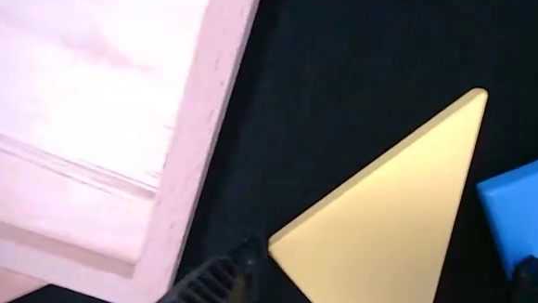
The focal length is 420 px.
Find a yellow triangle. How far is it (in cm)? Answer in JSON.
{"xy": [371, 245], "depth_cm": 12.0}
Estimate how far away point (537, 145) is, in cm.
11.3
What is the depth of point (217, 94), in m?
0.102
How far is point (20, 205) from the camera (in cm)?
12.1
